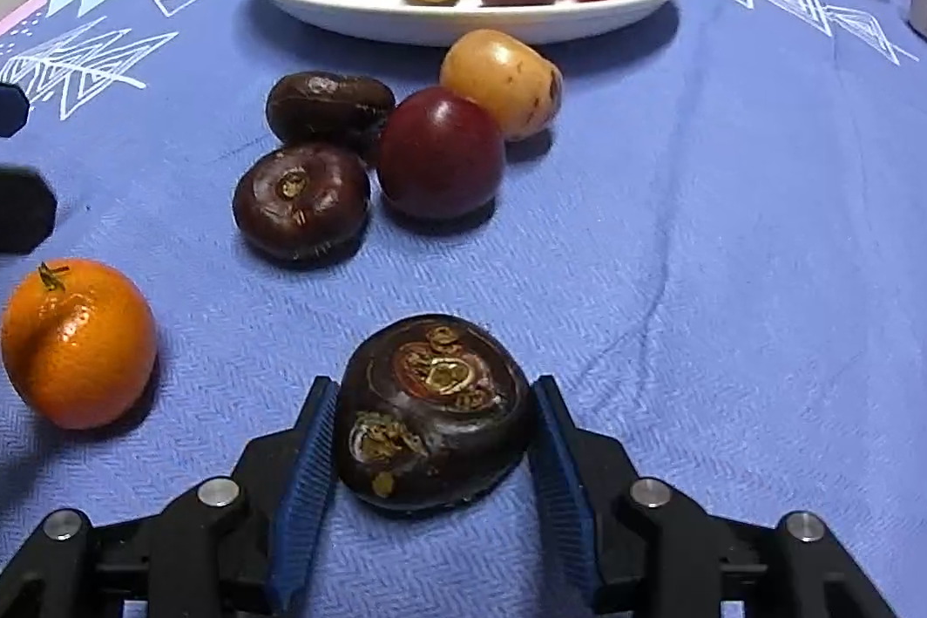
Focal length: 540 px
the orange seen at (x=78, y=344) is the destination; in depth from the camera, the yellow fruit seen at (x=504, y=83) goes closer
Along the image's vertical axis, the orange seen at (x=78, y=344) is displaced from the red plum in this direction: down.
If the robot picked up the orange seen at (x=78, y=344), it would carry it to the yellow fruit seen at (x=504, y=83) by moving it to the right in the frame.
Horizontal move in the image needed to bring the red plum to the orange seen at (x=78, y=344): left.
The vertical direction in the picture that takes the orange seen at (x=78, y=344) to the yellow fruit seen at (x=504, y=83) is up.
